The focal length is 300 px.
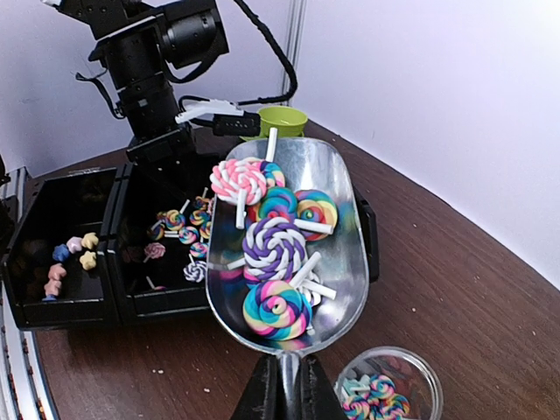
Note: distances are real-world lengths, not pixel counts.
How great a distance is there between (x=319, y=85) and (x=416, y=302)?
2.003ft

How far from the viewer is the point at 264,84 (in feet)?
2.622

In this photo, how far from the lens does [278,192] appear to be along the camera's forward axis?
128 mm

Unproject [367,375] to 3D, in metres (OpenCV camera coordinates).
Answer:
(0.072, 0.146, 0.224)

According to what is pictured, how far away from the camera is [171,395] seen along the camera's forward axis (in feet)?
0.764

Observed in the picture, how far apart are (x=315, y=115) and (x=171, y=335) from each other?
685mm

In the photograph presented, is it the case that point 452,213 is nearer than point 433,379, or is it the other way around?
point 433,379

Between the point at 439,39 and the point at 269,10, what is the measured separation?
442 millimetres

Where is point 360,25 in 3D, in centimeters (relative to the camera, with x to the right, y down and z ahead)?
(17.6, -42.5, 58.8)

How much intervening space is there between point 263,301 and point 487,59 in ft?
1.878

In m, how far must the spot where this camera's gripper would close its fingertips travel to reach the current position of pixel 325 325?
0.020

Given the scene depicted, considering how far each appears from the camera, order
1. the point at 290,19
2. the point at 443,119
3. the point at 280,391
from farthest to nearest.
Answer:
the point at 290,19 → the point at 443,119 → the point at 280,391

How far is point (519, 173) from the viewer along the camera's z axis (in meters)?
0.429

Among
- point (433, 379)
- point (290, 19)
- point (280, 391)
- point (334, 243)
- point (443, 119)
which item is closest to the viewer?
point (280, 391)

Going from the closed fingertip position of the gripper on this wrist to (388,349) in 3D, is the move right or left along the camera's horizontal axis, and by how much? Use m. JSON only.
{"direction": "right", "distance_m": 0.079}

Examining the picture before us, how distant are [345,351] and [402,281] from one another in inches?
5.60

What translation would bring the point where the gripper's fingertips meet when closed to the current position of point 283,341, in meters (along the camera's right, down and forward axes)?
(-0.002, -0.008, 0.004)

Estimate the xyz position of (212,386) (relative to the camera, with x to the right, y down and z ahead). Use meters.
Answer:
(-0.071, 0.174, 0.248)

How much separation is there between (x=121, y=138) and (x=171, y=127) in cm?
42.8

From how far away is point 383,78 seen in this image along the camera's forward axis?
0.598 metres

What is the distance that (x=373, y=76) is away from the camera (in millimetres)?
617

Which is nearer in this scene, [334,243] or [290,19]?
[334,243]

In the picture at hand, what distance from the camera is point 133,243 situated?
0.880 ft

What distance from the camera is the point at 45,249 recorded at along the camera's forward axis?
261 millimetres

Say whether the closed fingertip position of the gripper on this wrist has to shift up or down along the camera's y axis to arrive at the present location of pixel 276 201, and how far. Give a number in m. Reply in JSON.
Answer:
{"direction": "up", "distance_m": 0.057}

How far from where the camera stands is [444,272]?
403 mm

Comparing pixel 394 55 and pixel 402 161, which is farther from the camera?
pixel 402 161
